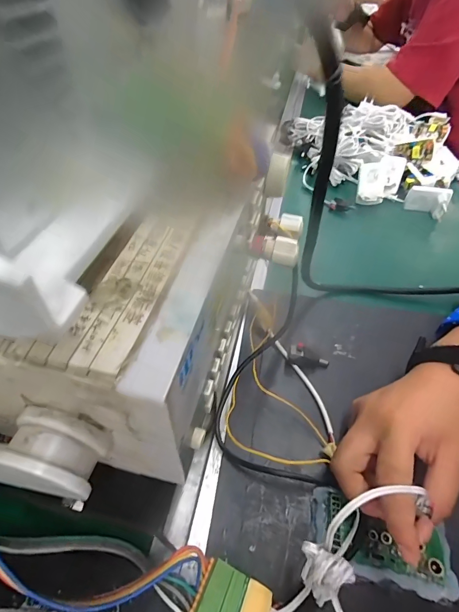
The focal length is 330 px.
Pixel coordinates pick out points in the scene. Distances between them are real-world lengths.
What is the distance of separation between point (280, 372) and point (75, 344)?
0.247m

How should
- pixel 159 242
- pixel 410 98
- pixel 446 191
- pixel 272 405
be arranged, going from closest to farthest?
1. pixel 159 242
2. pixel 272 405
3. pixel 446 191
4. pixel 410 98

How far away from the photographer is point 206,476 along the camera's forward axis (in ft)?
0.854

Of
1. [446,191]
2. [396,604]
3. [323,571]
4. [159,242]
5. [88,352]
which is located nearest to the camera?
[88,352]

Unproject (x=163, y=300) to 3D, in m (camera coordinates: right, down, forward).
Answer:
(-0.023, -0.002, 0.118)

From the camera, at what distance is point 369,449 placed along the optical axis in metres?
0.232

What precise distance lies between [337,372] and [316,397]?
0.039 metres

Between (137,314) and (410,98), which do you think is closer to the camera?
(137,314)

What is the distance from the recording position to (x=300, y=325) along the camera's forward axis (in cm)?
35.8

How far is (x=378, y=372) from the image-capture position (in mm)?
328

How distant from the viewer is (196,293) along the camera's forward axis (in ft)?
0.409

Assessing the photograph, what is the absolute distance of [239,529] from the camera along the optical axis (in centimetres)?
23.8

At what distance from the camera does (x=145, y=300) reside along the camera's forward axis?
0.388ft

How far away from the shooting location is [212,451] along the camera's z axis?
0.275 metres

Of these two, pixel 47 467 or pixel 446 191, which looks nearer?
pixel 47 467

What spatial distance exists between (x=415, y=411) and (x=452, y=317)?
0.151 metres

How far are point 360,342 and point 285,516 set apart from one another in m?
0.185

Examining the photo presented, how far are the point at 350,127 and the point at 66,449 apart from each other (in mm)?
656

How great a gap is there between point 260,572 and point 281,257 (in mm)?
213

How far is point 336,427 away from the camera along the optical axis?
287mm

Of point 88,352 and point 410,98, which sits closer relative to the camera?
point 88,352

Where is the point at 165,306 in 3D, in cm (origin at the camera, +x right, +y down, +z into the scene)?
(-2.2, 0.0, 11.7)

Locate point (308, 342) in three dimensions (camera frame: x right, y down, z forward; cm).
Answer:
(8.1, 3.8, 34.5)
